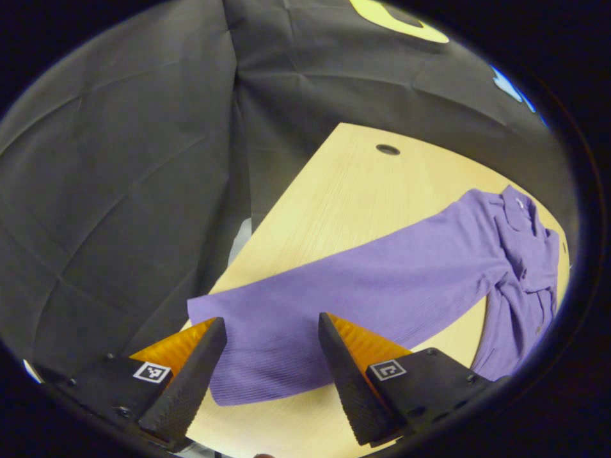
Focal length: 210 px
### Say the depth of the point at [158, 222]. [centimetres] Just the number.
51.3

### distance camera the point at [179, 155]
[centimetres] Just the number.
51.6

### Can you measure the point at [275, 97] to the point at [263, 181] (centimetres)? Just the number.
45.6

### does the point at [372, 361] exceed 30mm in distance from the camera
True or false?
true

